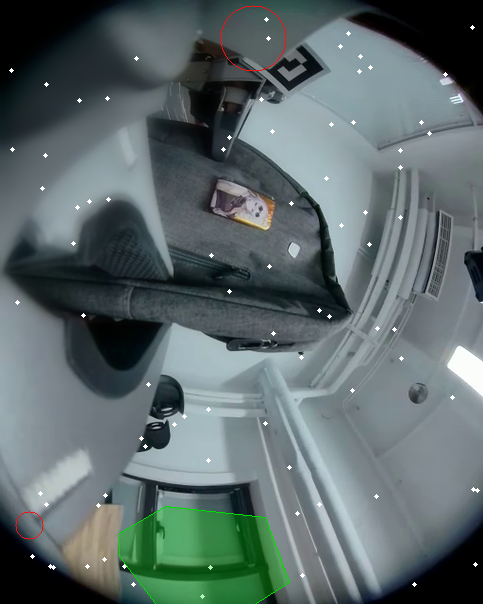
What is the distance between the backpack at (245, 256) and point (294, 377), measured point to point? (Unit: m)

2.26 metres

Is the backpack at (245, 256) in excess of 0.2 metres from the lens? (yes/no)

no

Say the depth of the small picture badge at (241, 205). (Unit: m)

0.14 metres

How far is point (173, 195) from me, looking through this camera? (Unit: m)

0.12 metres

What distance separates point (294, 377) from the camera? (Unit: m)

1.92 metres

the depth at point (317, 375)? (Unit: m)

1.66 metres

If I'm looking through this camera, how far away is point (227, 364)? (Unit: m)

1.62 metres

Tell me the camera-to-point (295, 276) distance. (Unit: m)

0.16 metres

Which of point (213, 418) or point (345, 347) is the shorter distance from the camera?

point (213, 418)

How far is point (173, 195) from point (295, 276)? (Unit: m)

0.16 metres

